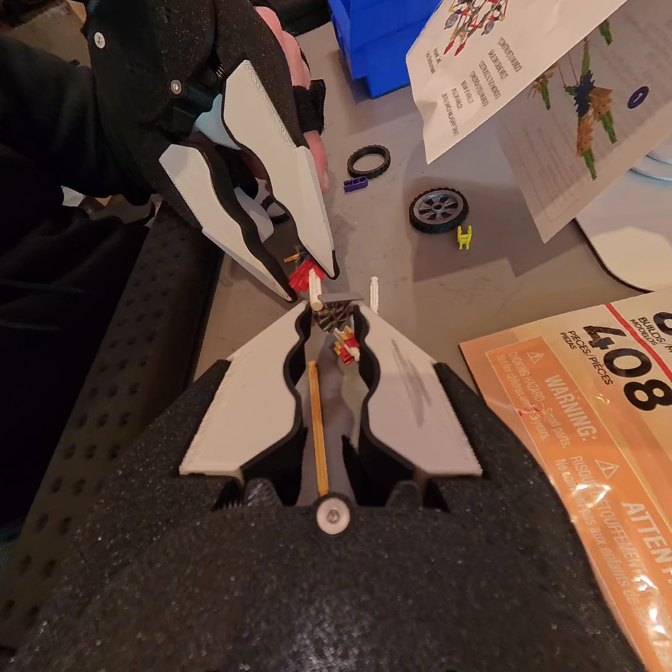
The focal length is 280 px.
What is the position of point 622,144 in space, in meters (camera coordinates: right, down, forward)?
(0.120, -0.081, 0.119)

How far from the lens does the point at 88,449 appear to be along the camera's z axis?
20.0cm

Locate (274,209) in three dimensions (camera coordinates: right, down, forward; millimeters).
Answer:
(-65, -134, 298)

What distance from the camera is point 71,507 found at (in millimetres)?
183

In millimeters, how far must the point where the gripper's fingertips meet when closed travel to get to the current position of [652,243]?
203

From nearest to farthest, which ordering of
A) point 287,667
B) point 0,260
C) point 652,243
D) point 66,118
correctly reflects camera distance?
1. point 287,667
2. point 652,243
3. point 0,260
4. point 66,118

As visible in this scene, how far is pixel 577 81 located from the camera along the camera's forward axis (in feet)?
0.461

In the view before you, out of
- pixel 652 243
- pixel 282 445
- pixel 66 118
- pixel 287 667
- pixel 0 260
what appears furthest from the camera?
pixel 66 118

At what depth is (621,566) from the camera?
0.363 ft

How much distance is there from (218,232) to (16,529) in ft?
1.194

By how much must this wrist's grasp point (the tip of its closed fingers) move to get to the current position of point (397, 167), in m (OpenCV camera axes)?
(0.059, -0.151, 0.124)

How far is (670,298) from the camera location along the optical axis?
157mm

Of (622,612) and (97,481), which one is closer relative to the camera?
(622,612)

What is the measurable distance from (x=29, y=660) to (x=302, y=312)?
10.4 centimetres

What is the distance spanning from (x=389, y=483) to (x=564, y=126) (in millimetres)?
194

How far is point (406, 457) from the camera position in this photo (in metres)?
0.066

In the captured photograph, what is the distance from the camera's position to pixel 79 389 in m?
0.243

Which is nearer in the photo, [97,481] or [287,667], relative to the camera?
[287,667]

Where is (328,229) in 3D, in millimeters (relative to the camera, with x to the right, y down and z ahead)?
(-4, -58, 153)

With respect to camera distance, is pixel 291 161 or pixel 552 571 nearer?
pixel 552 571

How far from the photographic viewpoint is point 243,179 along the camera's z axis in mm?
191

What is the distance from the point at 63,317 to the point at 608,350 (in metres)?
0.375

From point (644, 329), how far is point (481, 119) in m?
0.146

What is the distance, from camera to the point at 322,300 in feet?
0.472

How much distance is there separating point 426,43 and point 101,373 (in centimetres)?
31.1

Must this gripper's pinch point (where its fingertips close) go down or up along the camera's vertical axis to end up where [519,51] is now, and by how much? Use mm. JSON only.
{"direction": "up", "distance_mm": 80}

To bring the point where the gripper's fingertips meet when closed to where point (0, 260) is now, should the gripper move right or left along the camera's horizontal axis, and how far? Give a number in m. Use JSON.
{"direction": "left", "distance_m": 0.261}
